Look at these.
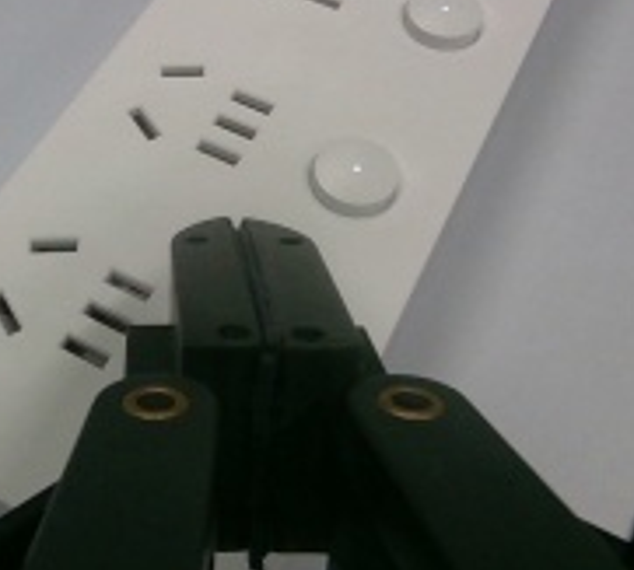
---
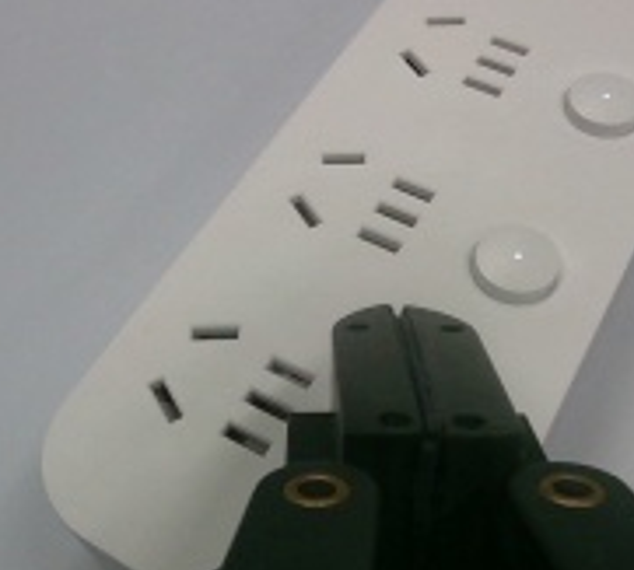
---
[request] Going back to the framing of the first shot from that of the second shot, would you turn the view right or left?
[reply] right
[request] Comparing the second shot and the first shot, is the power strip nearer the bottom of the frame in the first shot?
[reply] no
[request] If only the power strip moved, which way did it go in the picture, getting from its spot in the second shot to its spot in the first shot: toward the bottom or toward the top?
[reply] toward the top
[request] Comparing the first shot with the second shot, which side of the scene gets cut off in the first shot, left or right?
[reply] left
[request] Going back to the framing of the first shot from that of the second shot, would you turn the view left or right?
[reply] right
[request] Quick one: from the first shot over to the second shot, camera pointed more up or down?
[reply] up
